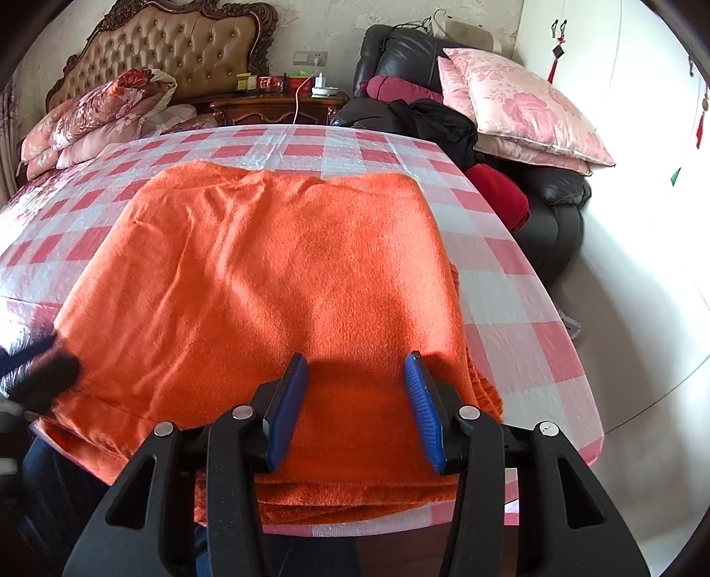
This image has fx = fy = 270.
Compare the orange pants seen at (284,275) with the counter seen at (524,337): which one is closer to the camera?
It's the orange pants.
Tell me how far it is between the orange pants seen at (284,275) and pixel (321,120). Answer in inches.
Straight line: 42 inches.
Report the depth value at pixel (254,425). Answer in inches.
3 inches, roughly.
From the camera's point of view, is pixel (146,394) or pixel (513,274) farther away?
Pixel (513,274), by depth.
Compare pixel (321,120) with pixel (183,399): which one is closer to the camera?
Should be pixel (183,399).
